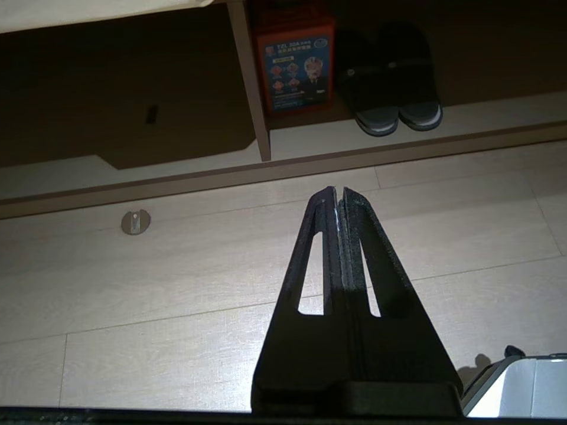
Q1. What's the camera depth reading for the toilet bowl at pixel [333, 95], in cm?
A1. toilet bowl not found

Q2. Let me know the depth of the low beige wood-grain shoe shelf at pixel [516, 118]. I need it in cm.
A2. 74.8

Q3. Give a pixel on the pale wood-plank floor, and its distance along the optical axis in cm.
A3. [103, 283], 74.6 centimetres

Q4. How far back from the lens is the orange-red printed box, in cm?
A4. 68.0

